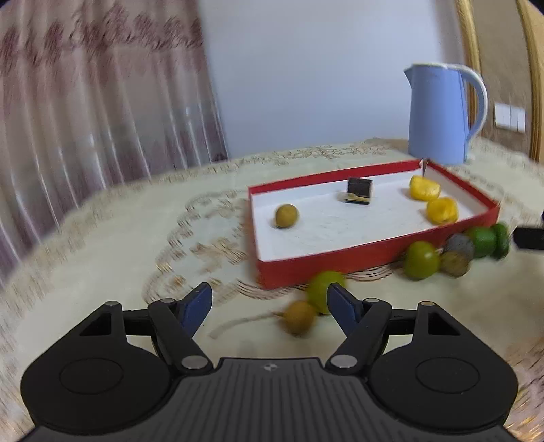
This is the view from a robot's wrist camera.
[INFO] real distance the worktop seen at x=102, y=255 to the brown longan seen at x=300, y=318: 32 cm
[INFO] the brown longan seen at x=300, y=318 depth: 18 cm
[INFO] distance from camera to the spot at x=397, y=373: 5 cm
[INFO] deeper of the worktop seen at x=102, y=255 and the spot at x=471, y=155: the spot at x=471, y=155
